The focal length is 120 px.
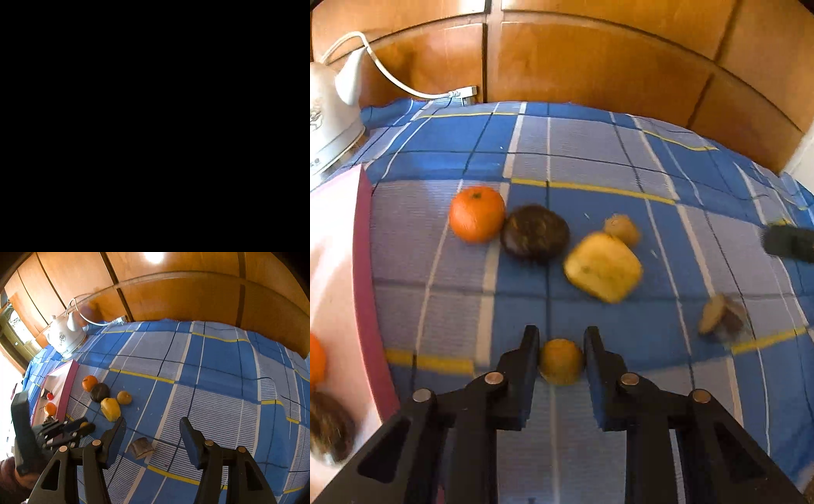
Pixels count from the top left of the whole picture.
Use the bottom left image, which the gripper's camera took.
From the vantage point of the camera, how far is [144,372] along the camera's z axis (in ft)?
0.83

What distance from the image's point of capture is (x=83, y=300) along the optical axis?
0.36 m

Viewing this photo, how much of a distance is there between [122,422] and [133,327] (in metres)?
0.35

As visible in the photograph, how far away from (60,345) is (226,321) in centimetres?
60.4

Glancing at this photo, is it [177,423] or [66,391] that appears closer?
[177,423]

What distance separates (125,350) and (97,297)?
30.7 centimetres

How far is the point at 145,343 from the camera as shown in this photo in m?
0.30

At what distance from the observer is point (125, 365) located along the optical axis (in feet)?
0.92

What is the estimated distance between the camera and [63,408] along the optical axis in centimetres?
24.1

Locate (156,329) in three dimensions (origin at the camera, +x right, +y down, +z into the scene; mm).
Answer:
(10, -171, 326)

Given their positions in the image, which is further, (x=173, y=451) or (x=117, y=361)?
(x=117, y=361)

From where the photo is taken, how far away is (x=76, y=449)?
64 millimetres

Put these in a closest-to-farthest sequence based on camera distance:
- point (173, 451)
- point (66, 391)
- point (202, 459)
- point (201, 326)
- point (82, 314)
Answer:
point (202, 459) → point (173, 451) → point (66, 391) → point (201, 326) → point (82, 314)

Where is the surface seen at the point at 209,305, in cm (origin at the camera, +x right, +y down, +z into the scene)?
(16.8, -24.3, 26.2)

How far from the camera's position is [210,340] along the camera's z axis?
0.26 meters

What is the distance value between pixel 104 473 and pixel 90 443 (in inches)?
5.95

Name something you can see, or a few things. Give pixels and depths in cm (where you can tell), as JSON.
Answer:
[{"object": "held fruit", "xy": [85, 424]}, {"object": "wedge", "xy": [141, 447], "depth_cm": 15.0}]

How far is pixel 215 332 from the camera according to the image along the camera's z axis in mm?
266
